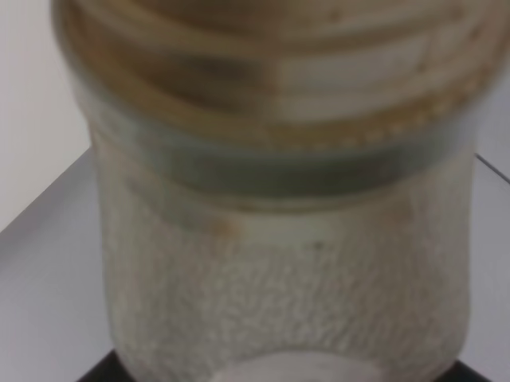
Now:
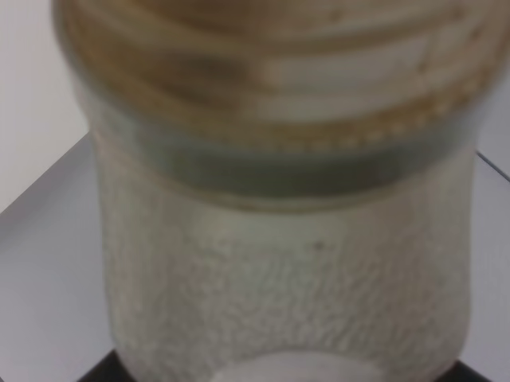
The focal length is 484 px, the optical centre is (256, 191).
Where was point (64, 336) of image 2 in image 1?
[68, 348]
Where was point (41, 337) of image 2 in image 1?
[45, 350]
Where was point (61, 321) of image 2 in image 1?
[66, 334]
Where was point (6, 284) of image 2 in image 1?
[10, 297]
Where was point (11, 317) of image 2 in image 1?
[16, 330]
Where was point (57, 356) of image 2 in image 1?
[62, 368]
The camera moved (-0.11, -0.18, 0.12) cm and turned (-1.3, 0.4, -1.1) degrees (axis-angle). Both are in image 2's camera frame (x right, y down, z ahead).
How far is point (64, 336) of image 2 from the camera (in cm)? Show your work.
Same point in image 1: (68, 348)
Lens distortion: small
Without the rotation = (68, 348) rotated by (1.3, -0.4, 1.1) degrees = (63, 333)
Disparity in y = 333 - 336 = -3 px, too small to triangulate
Estimated depth: about 38.2 cm
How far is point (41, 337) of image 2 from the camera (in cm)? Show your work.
Same point in image 1: (45, 350)
Lens distortion: small
Without the rotation = (45, 350) rotated by (1.3, -0.4, 1.1) degrees = (40, 334)
Disparity in y = 334 - 337 = -3 px, too small to triangulate
Estimated depth: about 37.9 cm
